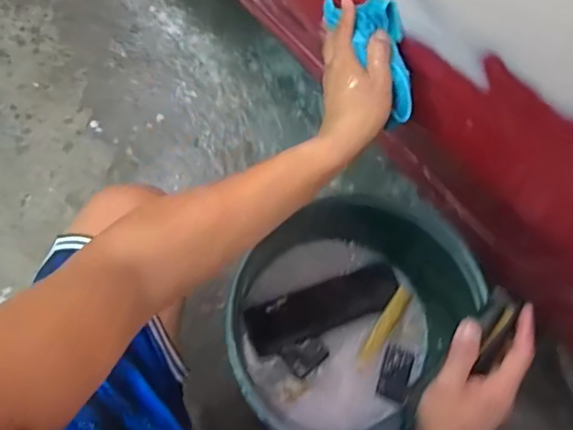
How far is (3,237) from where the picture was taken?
35.99 inches

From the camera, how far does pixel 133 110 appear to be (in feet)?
3.362

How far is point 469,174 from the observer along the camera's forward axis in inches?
24.12

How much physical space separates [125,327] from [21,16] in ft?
3.136

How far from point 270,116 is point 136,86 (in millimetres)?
285

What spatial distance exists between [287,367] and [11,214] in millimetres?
580

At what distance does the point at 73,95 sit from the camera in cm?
101.6

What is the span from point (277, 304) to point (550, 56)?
0.471 meters

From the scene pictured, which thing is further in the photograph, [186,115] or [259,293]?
[186,115]

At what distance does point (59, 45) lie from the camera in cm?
105.3

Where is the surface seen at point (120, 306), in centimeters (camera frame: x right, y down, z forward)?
(-12.5, 6.8, 37.9)

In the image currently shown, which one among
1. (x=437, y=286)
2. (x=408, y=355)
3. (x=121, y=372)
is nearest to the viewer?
(x=121, y=372)

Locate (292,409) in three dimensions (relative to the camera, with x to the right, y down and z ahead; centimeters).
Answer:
(0.8, 26.9, 71.7)

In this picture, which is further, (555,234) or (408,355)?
(408,355)

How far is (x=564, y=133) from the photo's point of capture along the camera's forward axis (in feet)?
1.545

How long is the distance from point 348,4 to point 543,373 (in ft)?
2.916

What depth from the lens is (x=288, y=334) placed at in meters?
0.753

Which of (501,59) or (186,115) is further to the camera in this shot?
(186,115)

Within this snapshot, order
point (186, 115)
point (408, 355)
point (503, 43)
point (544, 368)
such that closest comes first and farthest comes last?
point (503, 43)
point (408, 355)
point (186, 115)
point (544, 368)

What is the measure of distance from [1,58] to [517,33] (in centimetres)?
96.9

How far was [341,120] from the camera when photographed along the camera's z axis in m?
0.505

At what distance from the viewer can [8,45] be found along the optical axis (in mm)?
1027

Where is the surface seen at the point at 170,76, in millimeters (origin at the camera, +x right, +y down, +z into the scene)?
(-240, -287, 1053)
